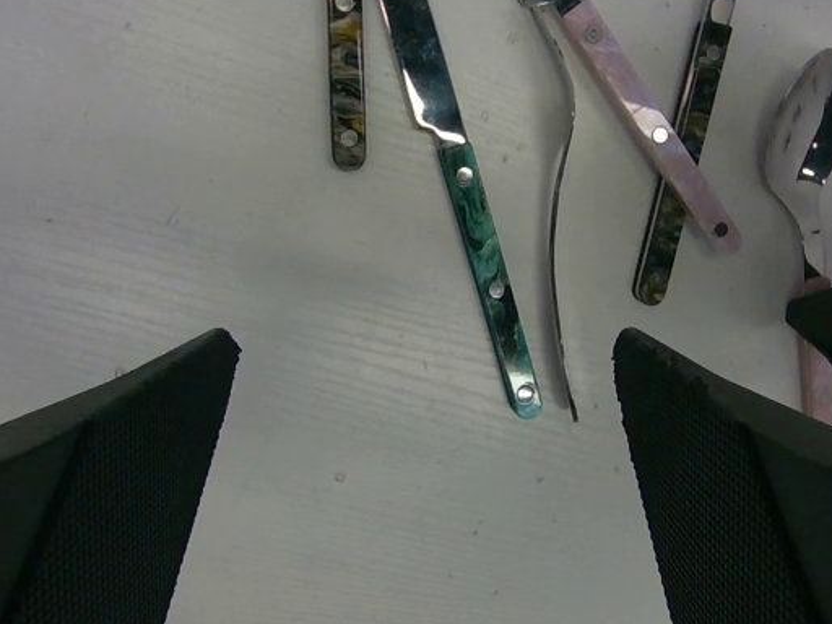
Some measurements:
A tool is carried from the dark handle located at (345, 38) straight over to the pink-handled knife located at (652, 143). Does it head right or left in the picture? Right
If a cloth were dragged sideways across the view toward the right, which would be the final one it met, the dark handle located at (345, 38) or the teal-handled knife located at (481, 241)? The teal-handled knife
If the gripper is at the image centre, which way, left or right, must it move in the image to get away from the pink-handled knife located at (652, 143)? Left
